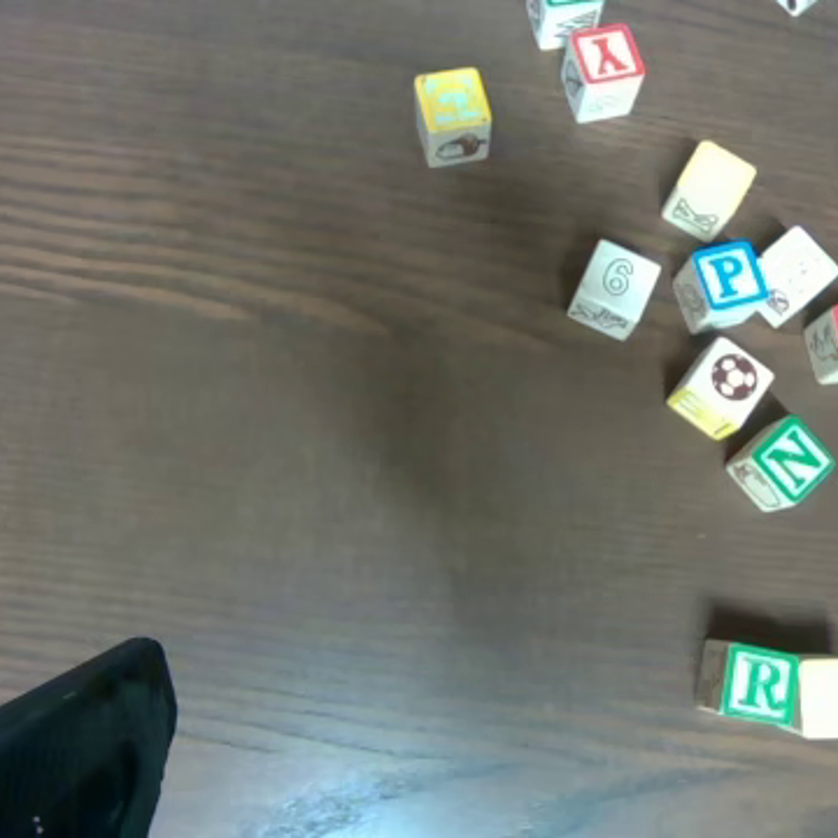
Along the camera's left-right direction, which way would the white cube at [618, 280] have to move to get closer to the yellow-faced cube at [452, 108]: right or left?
Left

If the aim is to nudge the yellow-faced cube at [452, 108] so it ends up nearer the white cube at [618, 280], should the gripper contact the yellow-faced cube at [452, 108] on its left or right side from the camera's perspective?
Left

